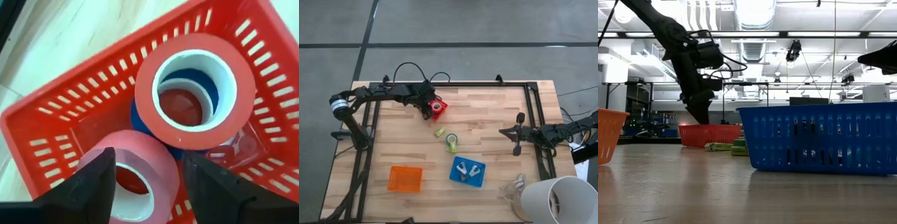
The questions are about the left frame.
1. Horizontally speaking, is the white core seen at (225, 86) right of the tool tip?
yes
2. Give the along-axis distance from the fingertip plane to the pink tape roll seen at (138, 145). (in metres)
0.008 metres
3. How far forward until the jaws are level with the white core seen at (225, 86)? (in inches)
0.8 inches
